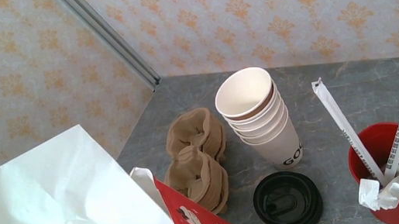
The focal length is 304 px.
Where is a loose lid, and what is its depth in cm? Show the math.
Position in the image: (288, 202)
Edge pixels: (257, 185), (320, 217)
Size in pixels = √((320 − 257)² + (217 − 185)²) = 71 px
Physical size ≈ 10.4 cm
Distance = focal length × physical size ÷ size in pixels = 304 × 10.4 ÷ 71 = 44.5 cm
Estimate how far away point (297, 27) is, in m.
0.585
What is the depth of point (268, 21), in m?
0.600
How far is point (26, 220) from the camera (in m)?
0.266
